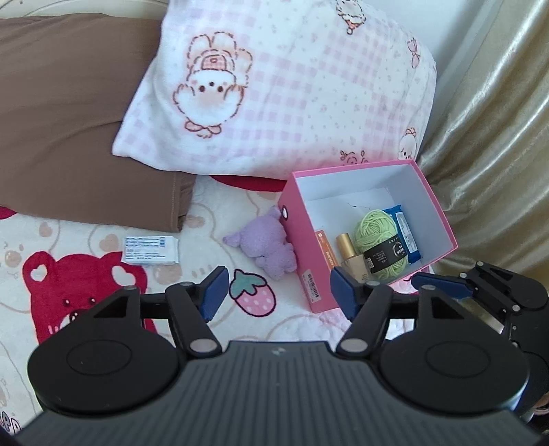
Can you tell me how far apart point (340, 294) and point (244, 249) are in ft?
0.91

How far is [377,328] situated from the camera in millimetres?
67

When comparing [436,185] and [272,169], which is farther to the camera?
[436,185]

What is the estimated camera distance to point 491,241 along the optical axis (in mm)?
554

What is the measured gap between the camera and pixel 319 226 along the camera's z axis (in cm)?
46.2

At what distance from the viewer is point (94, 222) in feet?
1.11

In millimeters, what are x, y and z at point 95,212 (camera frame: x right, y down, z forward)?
(-284, 2, 329)

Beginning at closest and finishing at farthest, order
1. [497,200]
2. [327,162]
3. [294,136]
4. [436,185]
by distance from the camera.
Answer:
[294,136] → [327,162] → [497,200] → [436,185]

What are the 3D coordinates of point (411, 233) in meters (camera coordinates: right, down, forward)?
(0.291, 0.046, 0.497)

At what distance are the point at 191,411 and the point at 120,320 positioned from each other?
0.134 ft

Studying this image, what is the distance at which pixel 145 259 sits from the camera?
0.34 m

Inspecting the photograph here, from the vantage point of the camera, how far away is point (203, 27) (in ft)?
0.85

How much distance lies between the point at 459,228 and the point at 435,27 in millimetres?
635

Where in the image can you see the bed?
(103, 292)

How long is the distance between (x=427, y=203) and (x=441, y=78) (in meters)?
0.58

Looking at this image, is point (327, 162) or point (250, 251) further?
point (327, 162)

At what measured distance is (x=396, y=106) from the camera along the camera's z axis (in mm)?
464

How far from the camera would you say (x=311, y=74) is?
368 millimetres
